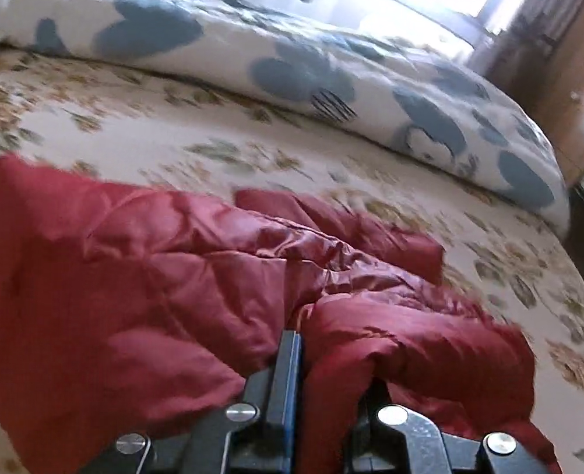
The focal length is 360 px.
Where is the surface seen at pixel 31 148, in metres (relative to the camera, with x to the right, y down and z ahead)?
(-0.340, -0.118, 0.368)

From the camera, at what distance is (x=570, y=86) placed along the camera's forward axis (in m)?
1.66

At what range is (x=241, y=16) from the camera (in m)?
0.71

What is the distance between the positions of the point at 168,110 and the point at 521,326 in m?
0.69

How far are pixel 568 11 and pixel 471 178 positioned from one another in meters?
2.09

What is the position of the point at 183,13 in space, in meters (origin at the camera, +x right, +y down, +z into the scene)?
(-0.230, -0.462, 0.617)

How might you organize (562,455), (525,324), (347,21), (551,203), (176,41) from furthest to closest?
(347,21), (551,203), (176,41), (525,324), (562,455)

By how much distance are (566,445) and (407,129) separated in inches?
27.44

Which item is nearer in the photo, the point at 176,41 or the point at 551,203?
the point at 176,41

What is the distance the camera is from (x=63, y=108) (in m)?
0.45

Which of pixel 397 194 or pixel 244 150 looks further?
pixel 397 194

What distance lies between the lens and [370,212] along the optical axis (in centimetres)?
55.6

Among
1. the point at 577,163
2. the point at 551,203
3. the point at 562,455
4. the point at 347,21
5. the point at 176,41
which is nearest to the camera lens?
the point at 562,455

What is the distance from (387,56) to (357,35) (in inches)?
4.59

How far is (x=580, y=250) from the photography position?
154.3 cm

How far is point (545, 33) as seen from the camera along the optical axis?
165.2 centimetres

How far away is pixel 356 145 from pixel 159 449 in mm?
741

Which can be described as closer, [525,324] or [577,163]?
[525,324]

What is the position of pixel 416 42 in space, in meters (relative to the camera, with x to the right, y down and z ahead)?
(0.511, -0.831, 1.299)

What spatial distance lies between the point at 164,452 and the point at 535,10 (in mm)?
2644

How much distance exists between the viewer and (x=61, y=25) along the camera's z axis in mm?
542

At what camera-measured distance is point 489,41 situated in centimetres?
126.8

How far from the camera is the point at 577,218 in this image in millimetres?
1592
